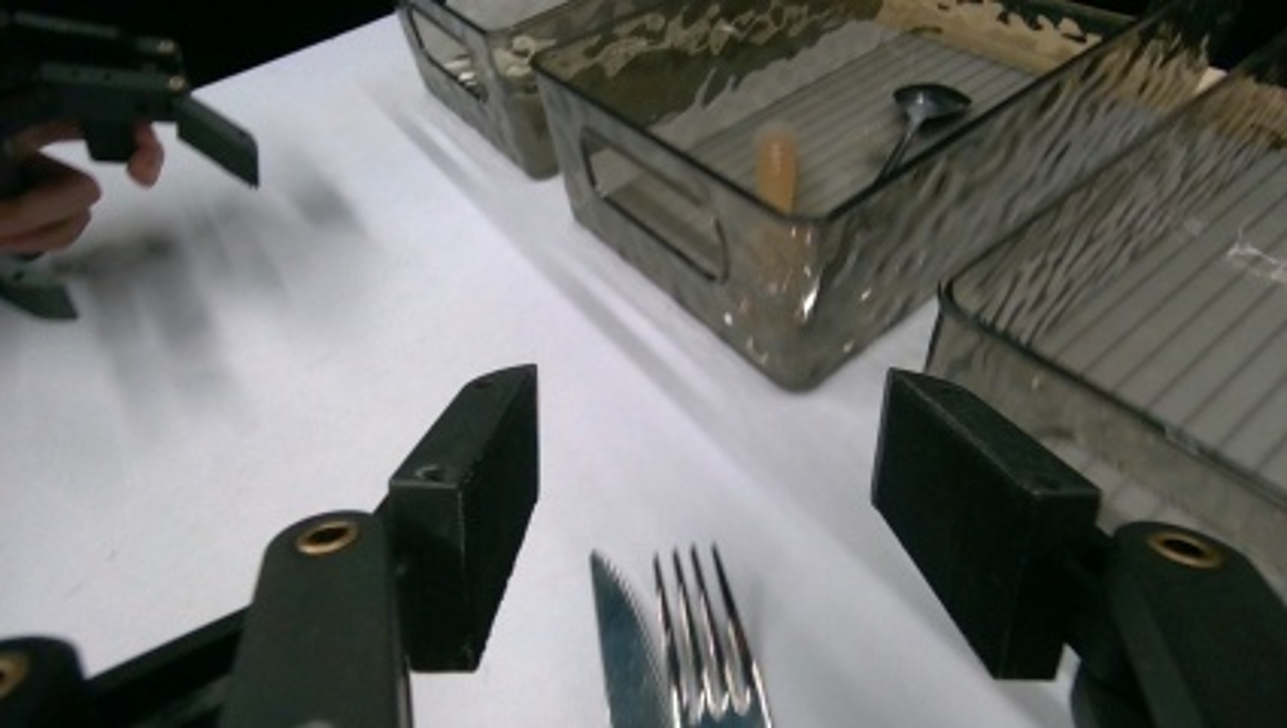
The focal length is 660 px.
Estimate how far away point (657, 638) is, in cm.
18.3
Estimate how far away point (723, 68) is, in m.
0.33
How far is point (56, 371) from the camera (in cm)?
29.6
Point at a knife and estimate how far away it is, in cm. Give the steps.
Pixel: (632, 674)
Edge pixels: (603, 645), (651, 636)
Size in pixels = √((651 - 603)² + (645 - 636)²) = 49 px
Real size ≈ 1.4 cm
Distance = focal length × real size / size in pixels = 660 × 1.4 / 49 = 18.9 cm
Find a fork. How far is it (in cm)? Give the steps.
Pixel: (711, 671)
Edge pixels: (661, 646), (745, 634)
Size in pixels = √((745 - 661)² + (646 - 634)²) = 85 px
Real size ≈ 2.3 cm
Distance = focal length × real size / size in pixels = 660 × 2.3 / 85 = 17.9 cm
